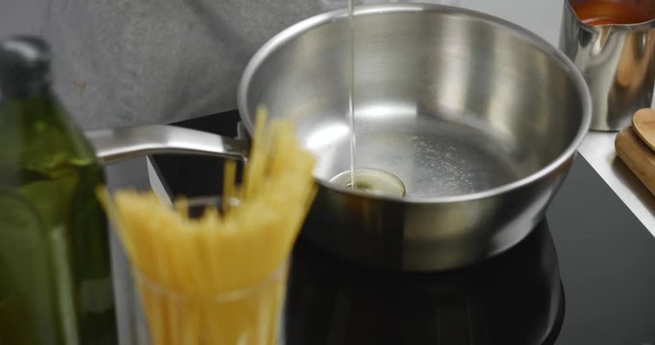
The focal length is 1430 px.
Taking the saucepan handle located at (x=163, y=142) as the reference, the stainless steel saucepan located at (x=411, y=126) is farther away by 23.2 cm.
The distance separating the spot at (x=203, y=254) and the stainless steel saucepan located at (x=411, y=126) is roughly 44.6 cm.
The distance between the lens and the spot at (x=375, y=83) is 113.1 cm.
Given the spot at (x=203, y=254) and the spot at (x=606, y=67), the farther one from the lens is the spot at (x=606, y=67).
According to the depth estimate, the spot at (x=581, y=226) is 103.9 cm from the camera.
